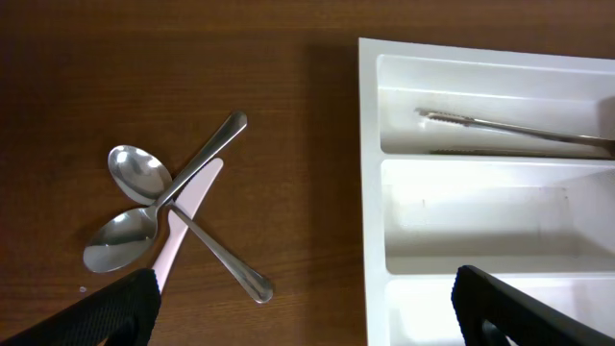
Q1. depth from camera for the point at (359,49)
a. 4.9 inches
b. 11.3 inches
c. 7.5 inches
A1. b

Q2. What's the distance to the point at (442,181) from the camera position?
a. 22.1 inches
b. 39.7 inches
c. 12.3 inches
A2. c

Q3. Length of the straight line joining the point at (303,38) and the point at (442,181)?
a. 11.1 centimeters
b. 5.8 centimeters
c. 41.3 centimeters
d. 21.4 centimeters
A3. d

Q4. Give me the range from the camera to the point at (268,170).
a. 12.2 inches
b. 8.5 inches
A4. a

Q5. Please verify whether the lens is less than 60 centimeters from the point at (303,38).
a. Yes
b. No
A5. a

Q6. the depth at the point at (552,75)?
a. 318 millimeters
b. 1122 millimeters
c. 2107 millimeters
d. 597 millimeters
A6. a

